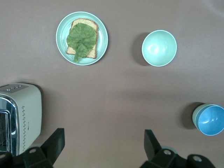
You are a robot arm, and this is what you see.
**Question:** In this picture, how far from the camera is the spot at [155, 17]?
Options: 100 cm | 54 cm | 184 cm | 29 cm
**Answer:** 54 cm

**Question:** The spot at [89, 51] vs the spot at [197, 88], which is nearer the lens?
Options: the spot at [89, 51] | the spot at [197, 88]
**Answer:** the spot at [89, 51]

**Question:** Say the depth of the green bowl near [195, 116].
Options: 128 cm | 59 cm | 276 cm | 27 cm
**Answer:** 59 cm

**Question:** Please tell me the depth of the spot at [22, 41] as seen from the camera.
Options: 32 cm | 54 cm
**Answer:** 54 cm

